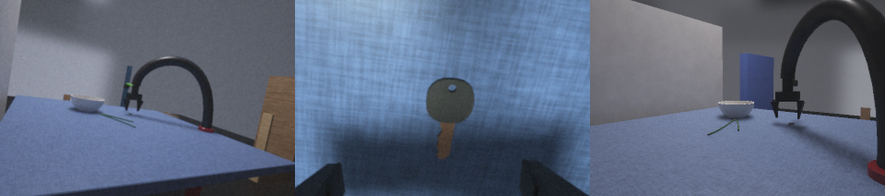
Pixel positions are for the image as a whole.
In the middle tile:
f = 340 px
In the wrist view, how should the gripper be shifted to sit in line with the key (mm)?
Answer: Shift 9 mm to the right and 24 mm up.
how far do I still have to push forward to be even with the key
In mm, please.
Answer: 22 mm along the approach axis.
